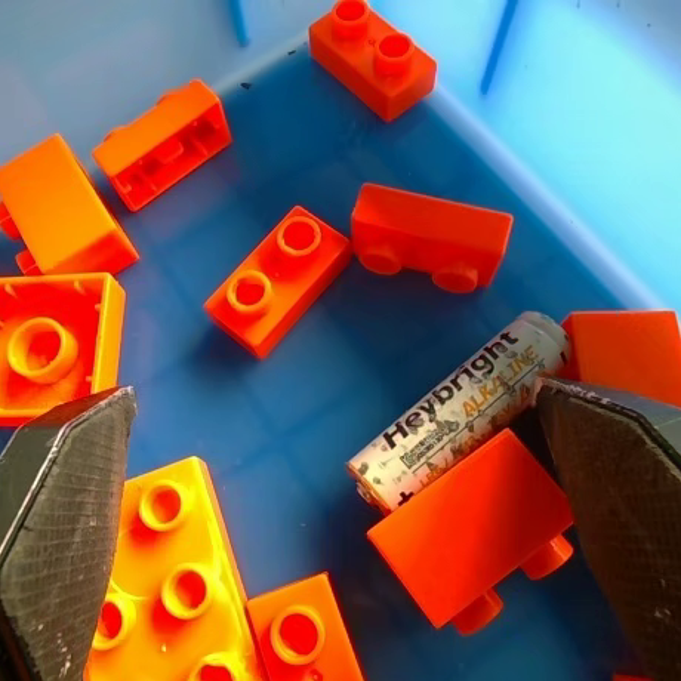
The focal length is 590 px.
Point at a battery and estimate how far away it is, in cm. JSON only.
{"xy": [480, 398], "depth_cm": 11.2}
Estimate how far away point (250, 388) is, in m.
0.130
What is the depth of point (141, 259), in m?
0.143
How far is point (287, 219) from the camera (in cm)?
12.8
